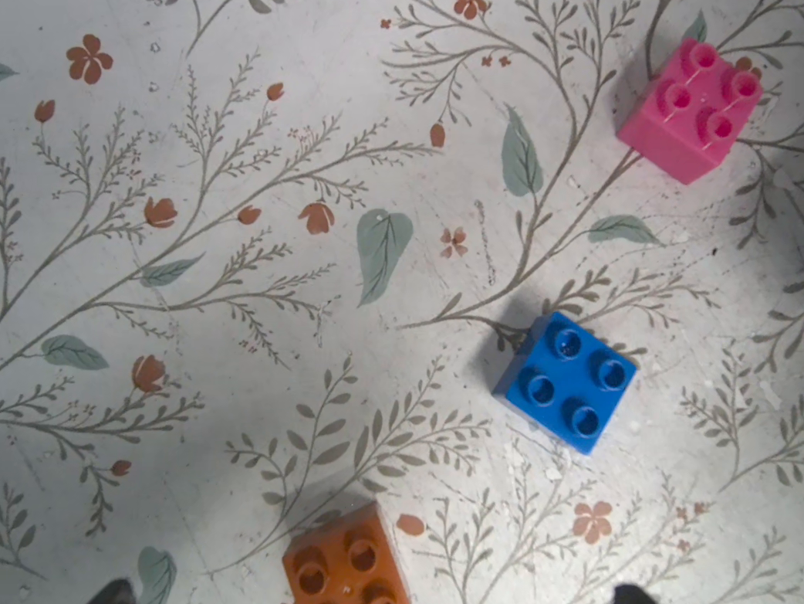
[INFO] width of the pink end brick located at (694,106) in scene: 32 mm
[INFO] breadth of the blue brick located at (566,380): 34 mm
